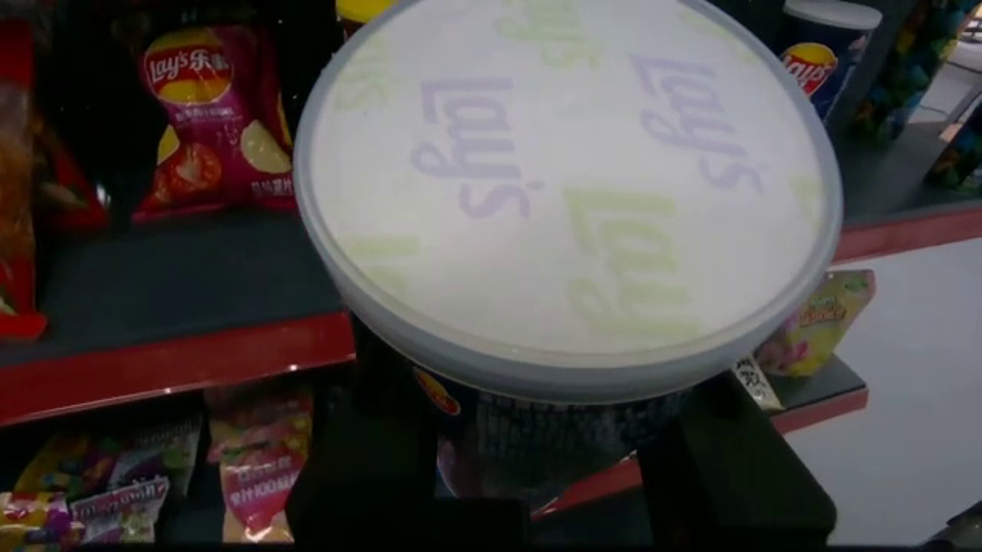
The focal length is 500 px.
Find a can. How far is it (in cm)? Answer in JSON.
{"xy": [830, 25], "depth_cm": 40.3}
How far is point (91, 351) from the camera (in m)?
0.331
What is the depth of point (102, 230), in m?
0.444
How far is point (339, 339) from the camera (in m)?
0.372
